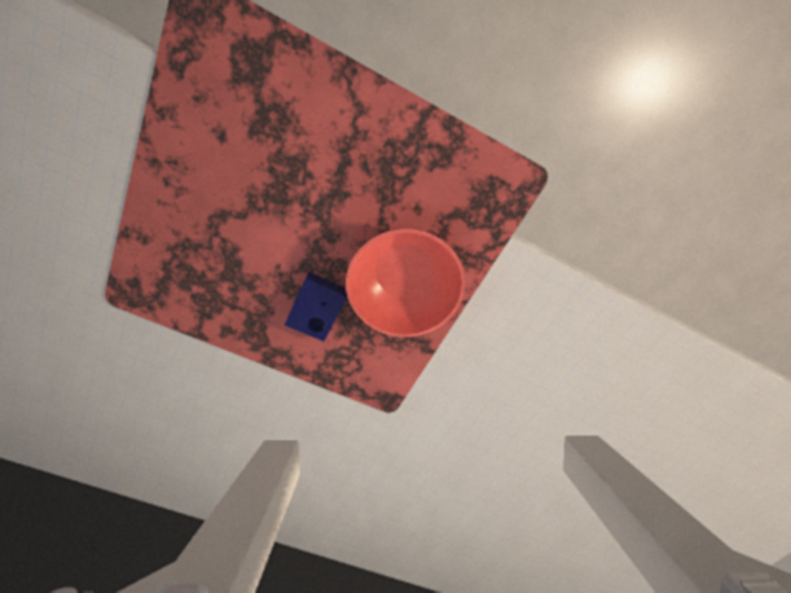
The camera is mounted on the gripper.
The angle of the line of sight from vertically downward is 27 degrees.
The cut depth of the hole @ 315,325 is 1.3 cm.
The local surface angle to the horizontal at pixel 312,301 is 0 degrees.
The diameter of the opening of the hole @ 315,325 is 1.9 cm.
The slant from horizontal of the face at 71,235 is 0 degrees.
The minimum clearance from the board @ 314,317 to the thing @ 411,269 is 1.3 cm.
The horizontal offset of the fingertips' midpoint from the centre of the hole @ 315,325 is 17.7 cm.
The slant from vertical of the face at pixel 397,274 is 90 degrees.
